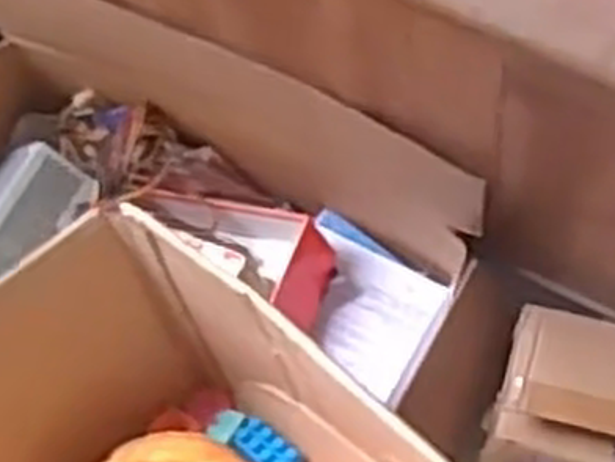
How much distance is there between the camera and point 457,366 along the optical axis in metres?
1.029

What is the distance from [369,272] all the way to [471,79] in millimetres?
433

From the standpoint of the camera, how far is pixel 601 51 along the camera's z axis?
630 millimetres

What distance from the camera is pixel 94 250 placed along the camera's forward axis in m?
0.844

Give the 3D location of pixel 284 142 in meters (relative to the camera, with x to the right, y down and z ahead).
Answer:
(-0.021, -0.085, 1.180)

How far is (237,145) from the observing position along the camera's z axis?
3.879 ft

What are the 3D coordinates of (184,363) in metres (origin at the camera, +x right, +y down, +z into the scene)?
(-0.096, 0.105, 0.973)

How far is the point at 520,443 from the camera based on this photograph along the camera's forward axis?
0.914 metres

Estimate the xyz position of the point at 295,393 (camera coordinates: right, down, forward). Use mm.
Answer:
(-8, 117, 879)

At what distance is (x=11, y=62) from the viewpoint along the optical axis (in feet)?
3.829

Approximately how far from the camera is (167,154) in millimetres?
1199

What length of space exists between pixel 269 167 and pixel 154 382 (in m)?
0.296

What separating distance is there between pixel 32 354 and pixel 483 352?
37.5 cm

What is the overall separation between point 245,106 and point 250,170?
6.8 cm

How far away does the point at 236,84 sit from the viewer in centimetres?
115.1

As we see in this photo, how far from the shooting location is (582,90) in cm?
67.7

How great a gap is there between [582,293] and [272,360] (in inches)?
14.11
